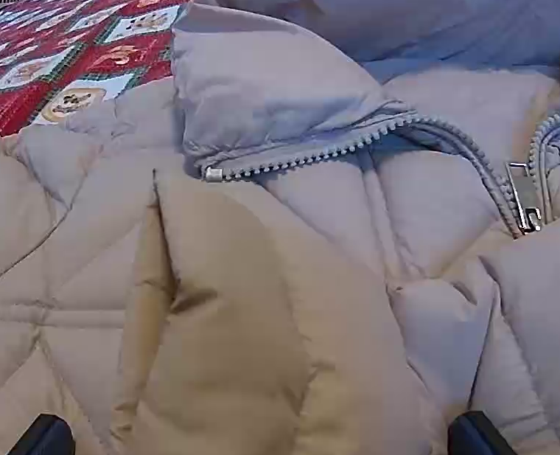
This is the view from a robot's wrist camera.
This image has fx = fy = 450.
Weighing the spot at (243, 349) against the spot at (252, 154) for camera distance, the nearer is the spot at (243, 349).
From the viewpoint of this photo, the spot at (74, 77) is 13.5 in away.
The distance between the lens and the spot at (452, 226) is 5.3 in.
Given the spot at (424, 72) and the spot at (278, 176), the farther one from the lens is the spot at (424, 72).
